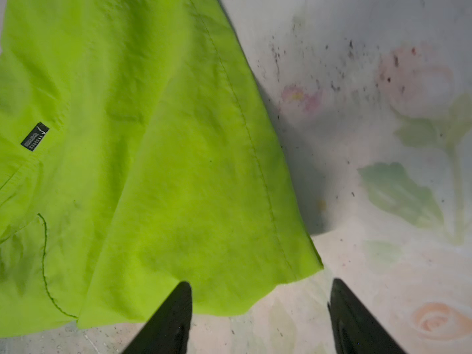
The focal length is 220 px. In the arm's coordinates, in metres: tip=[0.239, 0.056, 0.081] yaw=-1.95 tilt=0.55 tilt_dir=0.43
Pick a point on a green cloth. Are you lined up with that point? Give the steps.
Green cloth: at (148, 198)
Where the gripper would land: (287, 240)
Offset right in the image ≈ -0.098 m
Offset up in the image ≈ 0.020 m
Image right, in the arm's axes = (cos(yaw), sin(yaw)) = (cos(-1.95), sin(-1.95)) = (-0.370, -0.929)
Image up, in the arm's axes = (-sin(yaw), cos(yaw)) = (0.929, -0.370)
Move = offset right · image right + offset up · image up = -0.098 · (-0.370, -0.929) + 0.020 · (0.929, -0.370) = (0.055, 0.084) m
New position = tip + move = (0.239, 0.056) + (0.055, 0.084) = (0.294, 0.140) m
Distance to move = √(0.055² + 0.084²) = 0.100 m
Lined up (within 0.02 m)? 0.100 ≥ 0.02, so no
